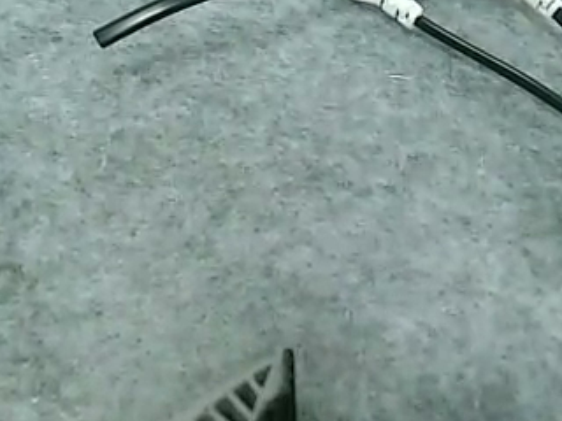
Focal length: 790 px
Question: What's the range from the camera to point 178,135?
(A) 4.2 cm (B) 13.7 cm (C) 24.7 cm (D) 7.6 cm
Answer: C

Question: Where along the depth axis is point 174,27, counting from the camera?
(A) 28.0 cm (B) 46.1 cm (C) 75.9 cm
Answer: A

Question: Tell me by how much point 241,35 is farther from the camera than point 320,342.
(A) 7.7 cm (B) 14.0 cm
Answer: A

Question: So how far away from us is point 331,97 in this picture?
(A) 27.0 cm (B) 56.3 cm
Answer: A

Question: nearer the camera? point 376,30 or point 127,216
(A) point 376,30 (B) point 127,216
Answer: B

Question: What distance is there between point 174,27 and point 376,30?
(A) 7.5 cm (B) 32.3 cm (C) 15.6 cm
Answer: A

